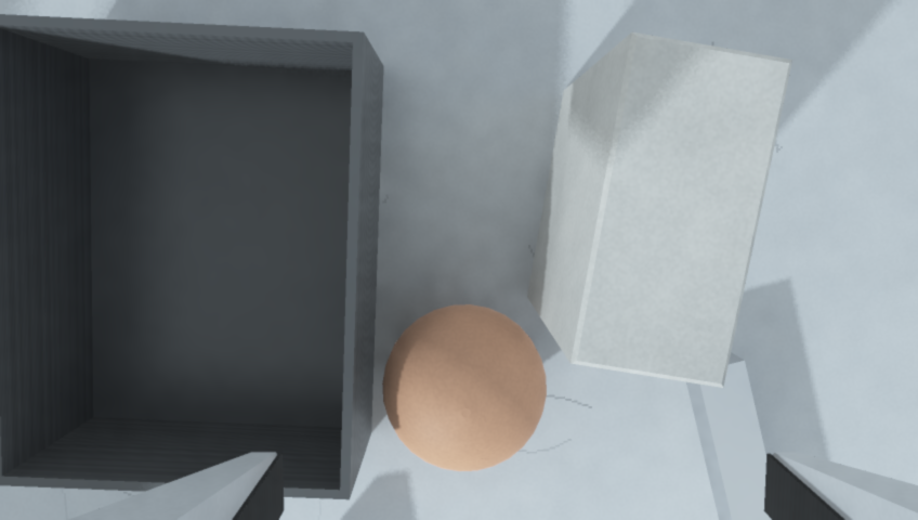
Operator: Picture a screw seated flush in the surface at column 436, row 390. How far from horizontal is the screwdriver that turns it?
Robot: 67°
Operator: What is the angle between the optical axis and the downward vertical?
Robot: 6°
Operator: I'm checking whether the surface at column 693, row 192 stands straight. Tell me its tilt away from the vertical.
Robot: 90°
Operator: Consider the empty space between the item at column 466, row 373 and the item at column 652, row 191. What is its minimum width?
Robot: 6 mm
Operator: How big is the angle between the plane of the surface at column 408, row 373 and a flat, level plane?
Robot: 49°
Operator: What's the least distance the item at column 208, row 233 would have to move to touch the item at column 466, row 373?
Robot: 5 mm
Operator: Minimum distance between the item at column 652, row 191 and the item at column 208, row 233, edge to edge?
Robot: 41 mm
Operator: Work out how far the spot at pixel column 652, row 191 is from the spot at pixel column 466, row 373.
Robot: 60 mm
